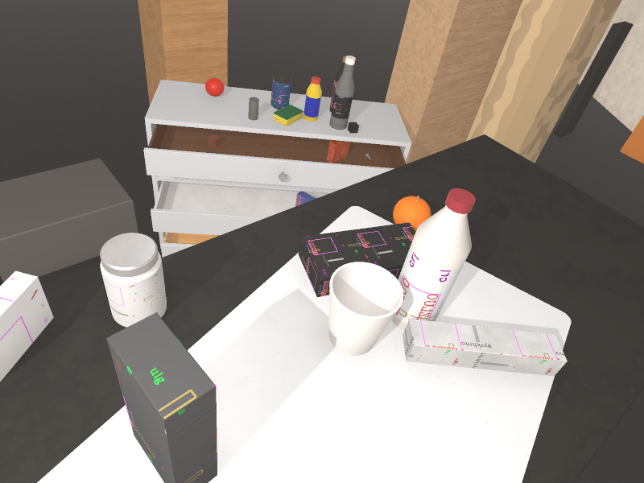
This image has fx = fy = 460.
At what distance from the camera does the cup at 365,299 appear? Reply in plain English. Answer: Judging by eye, the cup at 365,299 is 0.606m from the camera.
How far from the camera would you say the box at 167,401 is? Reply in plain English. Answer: The camera is separated from the box at 167,401 by 0.330m.
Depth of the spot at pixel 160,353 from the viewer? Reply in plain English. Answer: The spot at pixel 160,353 appears at a camera distance of 0.356m.
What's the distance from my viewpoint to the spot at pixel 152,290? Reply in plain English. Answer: The distance between the lens and the spot at pixel 152,290 is 0.535m.
